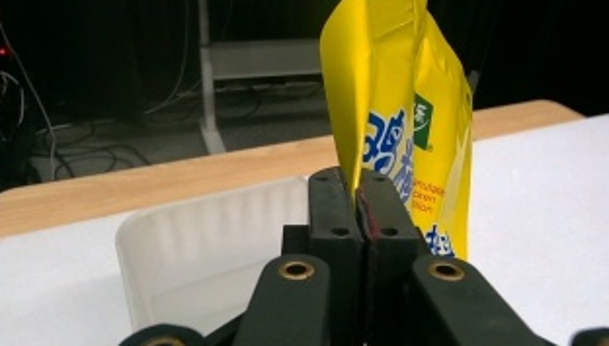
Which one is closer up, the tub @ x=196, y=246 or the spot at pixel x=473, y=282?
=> spot at pixel x=473, y=282
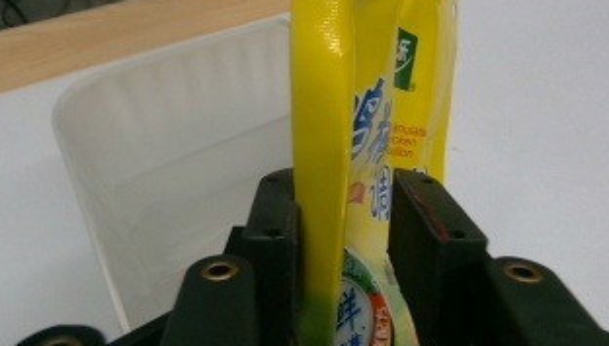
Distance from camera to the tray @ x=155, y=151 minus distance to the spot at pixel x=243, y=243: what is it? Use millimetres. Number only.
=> 159
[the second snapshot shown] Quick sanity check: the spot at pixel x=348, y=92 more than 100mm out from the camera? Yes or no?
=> No.
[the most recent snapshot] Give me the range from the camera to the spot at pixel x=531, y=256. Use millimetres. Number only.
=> 254
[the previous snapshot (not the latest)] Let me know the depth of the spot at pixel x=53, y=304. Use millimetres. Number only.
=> 299
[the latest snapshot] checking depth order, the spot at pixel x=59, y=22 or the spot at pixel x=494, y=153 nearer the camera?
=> spot at pixel x=494, y=153
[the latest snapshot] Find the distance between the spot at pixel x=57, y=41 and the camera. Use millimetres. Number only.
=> 362
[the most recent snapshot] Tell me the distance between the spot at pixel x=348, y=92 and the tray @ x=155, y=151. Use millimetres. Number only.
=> 182
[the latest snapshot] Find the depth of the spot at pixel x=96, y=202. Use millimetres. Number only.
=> 171
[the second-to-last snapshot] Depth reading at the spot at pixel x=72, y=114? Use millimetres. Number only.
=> 1680
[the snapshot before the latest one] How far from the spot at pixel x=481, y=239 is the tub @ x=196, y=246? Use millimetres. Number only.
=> 254
